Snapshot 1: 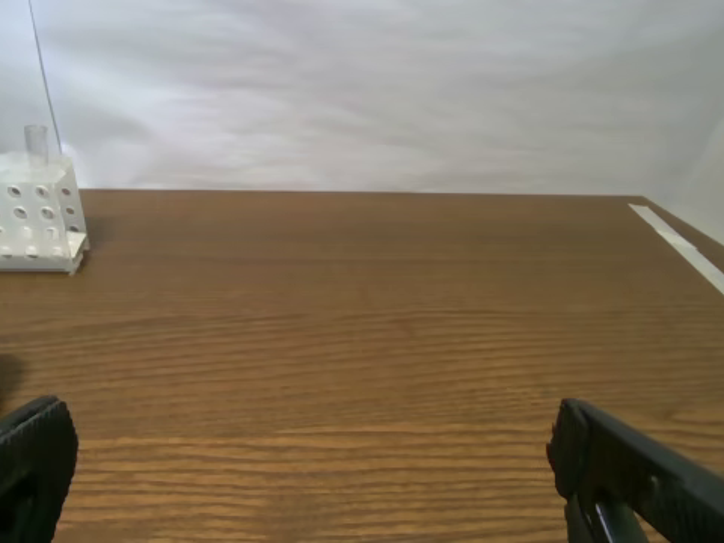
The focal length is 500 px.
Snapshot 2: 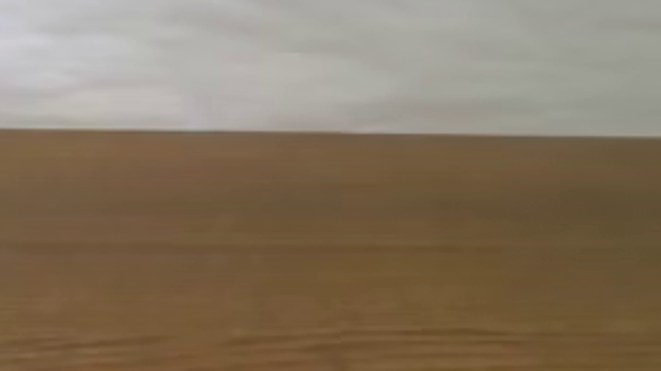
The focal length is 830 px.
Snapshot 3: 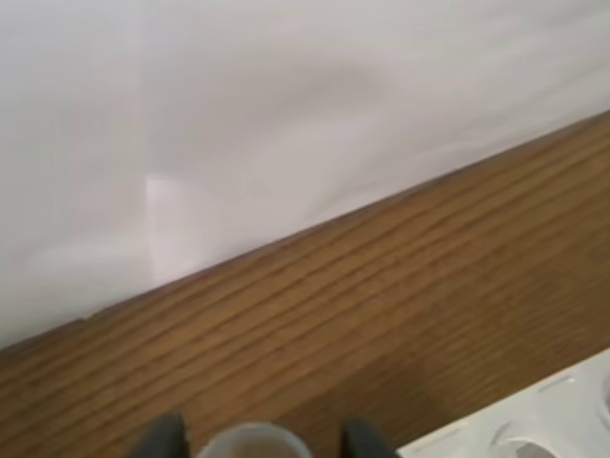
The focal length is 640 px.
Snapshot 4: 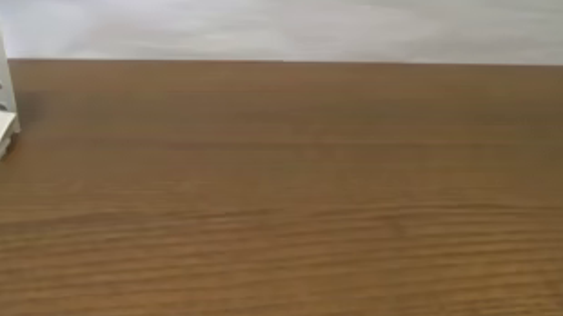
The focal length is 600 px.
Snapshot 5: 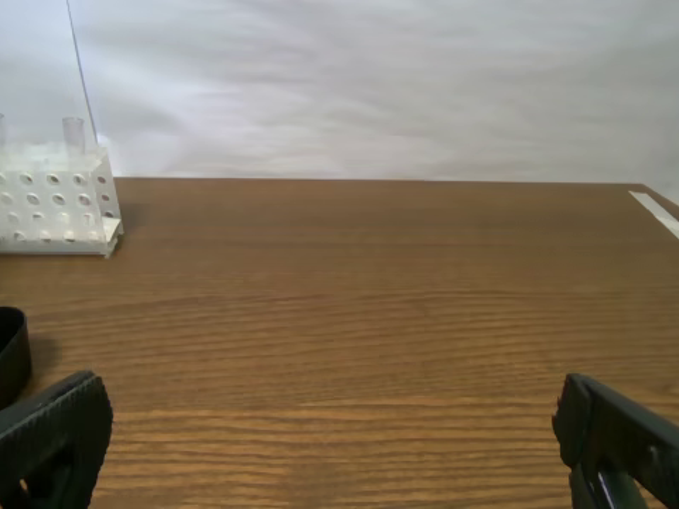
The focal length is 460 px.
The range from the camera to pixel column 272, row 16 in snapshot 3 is 9.2 inches.
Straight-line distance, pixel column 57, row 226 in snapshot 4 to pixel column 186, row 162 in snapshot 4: 4.4 inches.
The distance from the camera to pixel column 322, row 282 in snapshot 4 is 14.0 inches.
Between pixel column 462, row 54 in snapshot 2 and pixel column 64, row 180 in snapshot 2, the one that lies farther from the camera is pixel column 462, row 54 in snapshot 2.
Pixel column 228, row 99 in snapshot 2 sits 25.2 inches from the camera.
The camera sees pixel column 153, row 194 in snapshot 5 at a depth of 22.1 inches.
